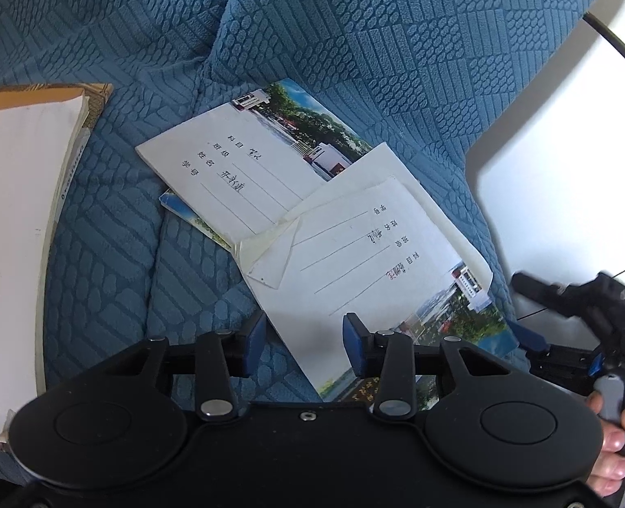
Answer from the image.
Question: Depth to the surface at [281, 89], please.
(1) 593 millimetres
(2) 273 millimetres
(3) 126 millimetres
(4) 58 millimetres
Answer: 2

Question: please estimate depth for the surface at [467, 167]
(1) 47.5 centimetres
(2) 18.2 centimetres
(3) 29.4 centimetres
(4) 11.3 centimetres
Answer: 1

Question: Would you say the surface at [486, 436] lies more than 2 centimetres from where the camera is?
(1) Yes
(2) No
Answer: 1

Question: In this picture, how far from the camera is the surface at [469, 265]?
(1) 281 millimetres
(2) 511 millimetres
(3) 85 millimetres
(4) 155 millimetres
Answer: 1

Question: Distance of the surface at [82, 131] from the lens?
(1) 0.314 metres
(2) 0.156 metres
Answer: 2

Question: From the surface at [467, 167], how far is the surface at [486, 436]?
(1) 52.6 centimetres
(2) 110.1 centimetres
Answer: 1

